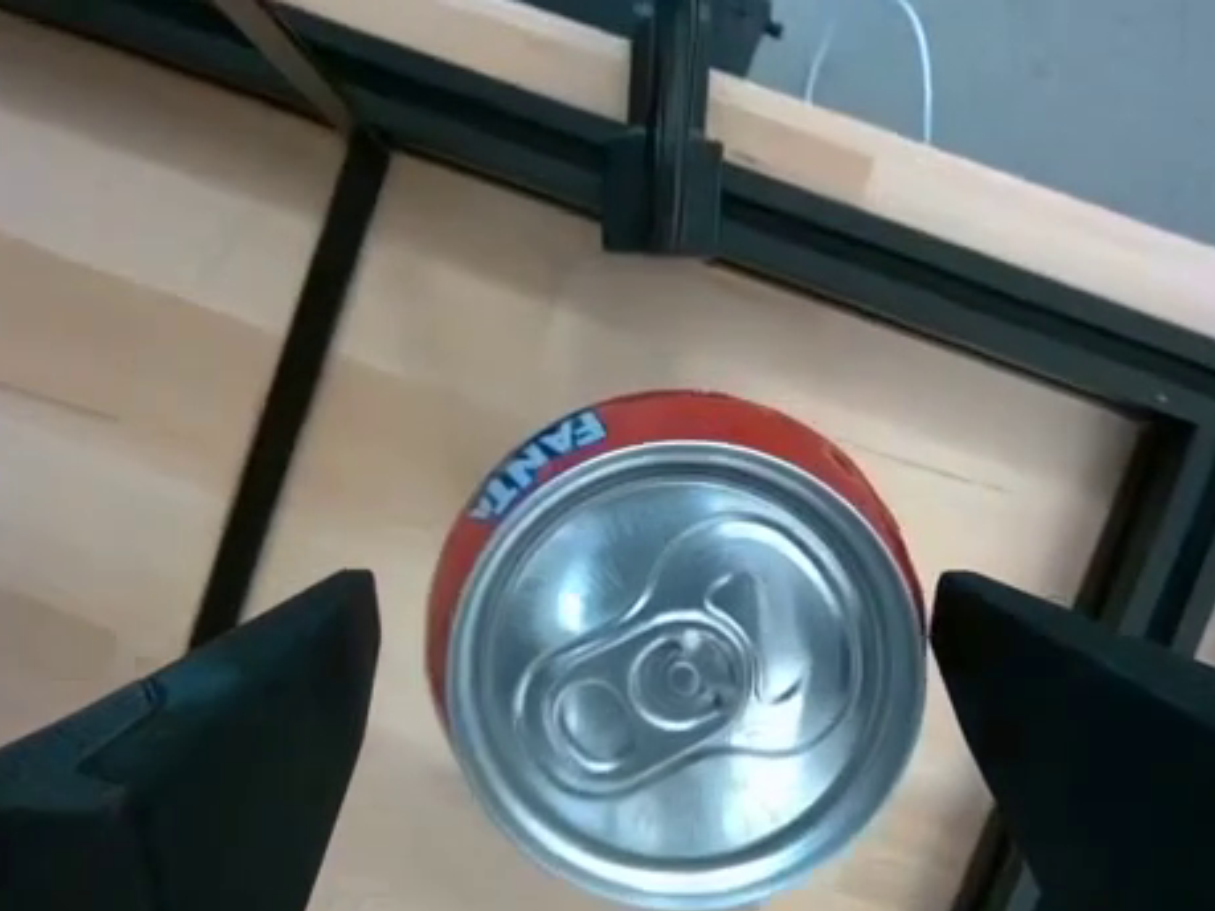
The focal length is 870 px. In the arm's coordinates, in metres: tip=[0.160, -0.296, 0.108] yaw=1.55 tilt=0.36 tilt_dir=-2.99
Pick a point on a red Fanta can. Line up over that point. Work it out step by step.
Red Fanta can: pixel (678, 673)
Going straight down, the gripper lands at: (680, 618)
Offset right in the picture ≈ 0.000 m
Offset up in the picture ≈ -0.005 m
Picture right, in the arm's axes = (cos(yaw), sin(yaw)) = (cos(1.55), sin(1.55)) = (0.021, 1.000)
Picture up, in the arm's axes = (-sin(yaw), cos(yaw)) = (-1.000, 0.021)
Move = offset right × picture right + offset up × picture up = 0.000 × (0.021, 1.000) + (-0.005) × (-1.000, 0.021) = (0.005, 0.000) m
New position = tip + move = (0.160, -0.296) + (0.005, 0.000) = (0.165, -0.296) m
Distance to move = √(0.005² + 0.000²) = 0.005 m
Lined up before the move (within 0.02 m)? 0.005 < 0.02, so yes
